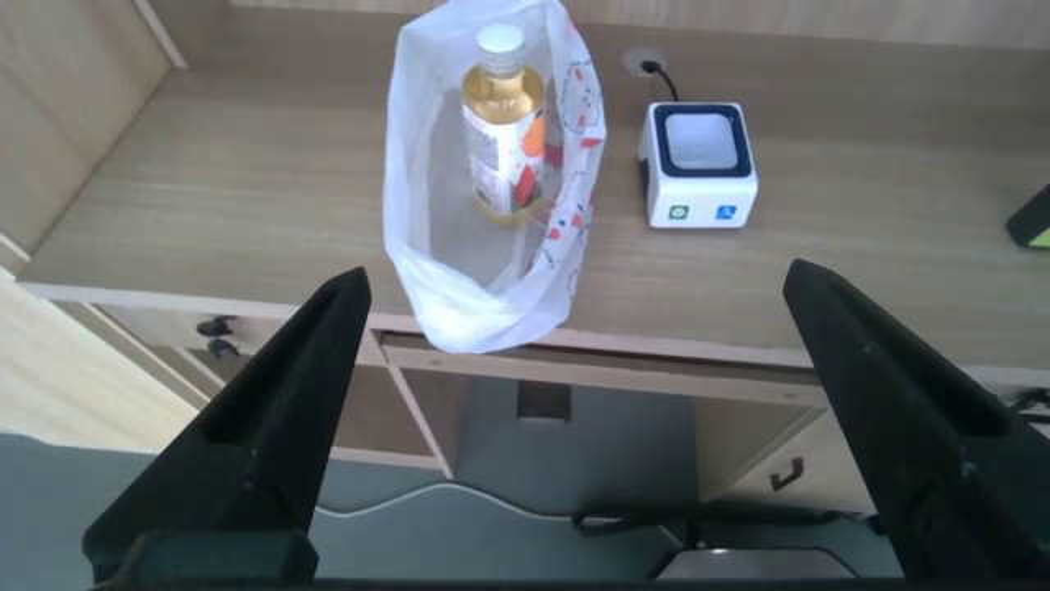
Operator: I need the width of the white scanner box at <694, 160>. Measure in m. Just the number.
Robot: 0.100
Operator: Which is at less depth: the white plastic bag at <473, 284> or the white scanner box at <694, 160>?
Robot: white plastic bag
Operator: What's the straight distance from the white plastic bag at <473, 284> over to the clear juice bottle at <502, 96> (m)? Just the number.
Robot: 0.150
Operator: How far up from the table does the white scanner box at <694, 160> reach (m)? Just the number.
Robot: 0.065
